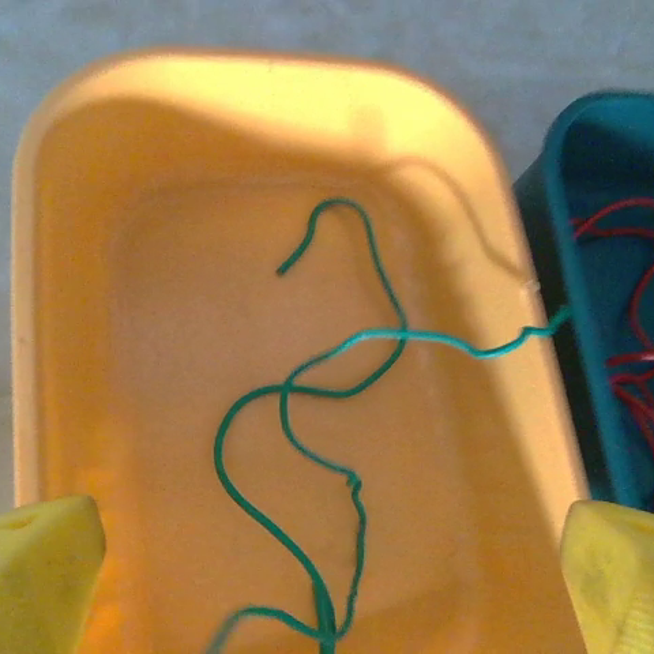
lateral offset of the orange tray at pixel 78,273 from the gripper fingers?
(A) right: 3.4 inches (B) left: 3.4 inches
(B) left: 3.4 inches
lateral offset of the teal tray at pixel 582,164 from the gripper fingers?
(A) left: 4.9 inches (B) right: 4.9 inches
(B) right: 4.9 inches
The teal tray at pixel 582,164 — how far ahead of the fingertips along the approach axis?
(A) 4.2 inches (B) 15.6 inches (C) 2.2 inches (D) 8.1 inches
(D) 8.1 inches
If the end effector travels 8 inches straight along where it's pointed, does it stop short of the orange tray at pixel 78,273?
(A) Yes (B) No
(B) No
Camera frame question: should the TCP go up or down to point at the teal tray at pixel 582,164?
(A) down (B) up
(B) up
